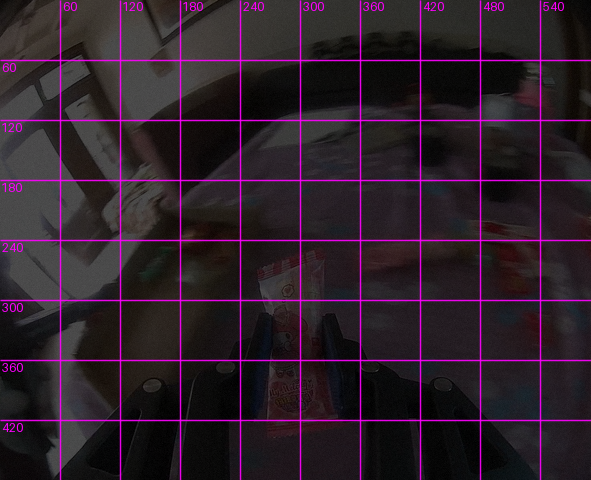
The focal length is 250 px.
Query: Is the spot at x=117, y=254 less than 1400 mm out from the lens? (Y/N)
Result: N
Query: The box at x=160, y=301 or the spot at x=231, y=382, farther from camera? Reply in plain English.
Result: The more distant is the box at x=160, y=301.
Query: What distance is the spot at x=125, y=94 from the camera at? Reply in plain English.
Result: Estimated at 2102 mm.
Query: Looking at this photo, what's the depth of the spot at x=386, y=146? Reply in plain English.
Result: Estimated at 409 mm.
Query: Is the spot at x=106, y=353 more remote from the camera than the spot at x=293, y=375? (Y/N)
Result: Y
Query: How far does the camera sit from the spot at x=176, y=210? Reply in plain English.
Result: Estimated at 388 mm.
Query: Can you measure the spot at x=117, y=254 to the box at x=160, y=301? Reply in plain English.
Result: I get 2398 mm.
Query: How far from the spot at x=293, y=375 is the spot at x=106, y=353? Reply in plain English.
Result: Just about 331 mm.
